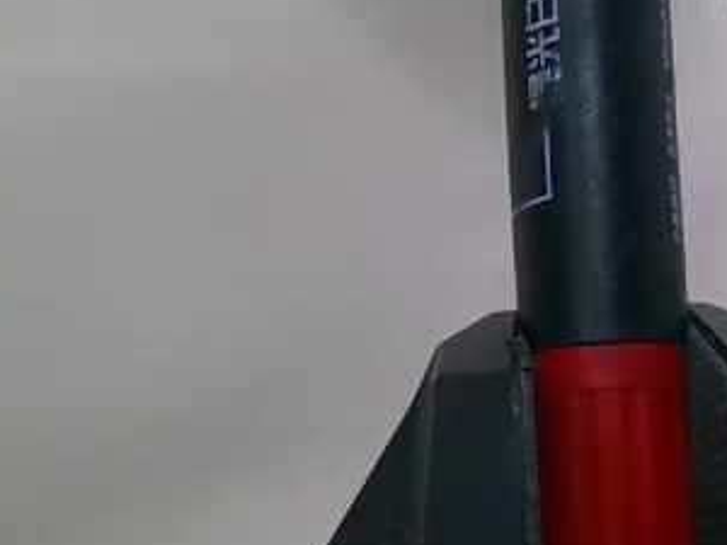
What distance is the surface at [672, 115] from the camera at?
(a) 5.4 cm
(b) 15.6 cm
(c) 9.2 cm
(c)

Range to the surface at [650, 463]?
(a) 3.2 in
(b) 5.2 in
(a)

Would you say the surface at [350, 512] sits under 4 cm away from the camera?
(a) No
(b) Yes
(a)

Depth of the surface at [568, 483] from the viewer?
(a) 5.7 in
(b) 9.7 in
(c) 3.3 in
(c)

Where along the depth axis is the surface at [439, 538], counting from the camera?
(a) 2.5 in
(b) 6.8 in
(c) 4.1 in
(a)

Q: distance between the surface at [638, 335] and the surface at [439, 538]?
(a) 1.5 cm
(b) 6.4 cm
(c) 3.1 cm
(c)

